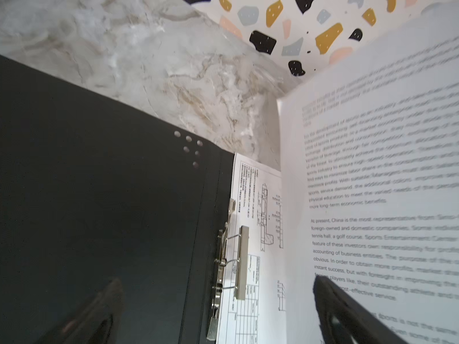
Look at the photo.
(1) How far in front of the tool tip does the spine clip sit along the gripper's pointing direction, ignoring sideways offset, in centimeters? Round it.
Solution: 8
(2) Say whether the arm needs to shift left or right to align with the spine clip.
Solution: right
